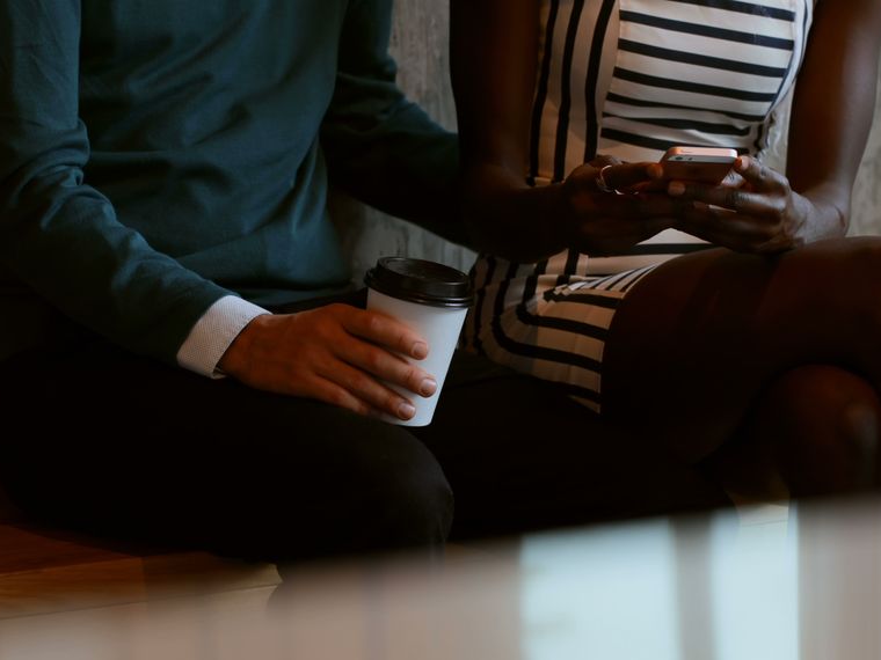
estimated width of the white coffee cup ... 8 cm.
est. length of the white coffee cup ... 13 cm.
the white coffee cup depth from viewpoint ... 165 cm.
